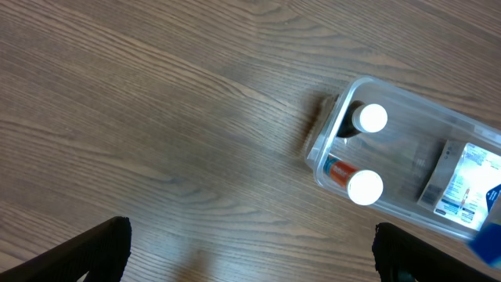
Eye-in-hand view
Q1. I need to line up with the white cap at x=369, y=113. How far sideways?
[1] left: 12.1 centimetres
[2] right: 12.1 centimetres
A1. [2]

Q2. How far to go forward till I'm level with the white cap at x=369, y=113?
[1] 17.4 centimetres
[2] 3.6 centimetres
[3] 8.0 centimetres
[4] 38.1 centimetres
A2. [1]

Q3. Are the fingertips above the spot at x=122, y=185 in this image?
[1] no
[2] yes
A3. [1]

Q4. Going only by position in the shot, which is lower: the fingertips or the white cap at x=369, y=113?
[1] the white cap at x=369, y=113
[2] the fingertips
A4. [2]

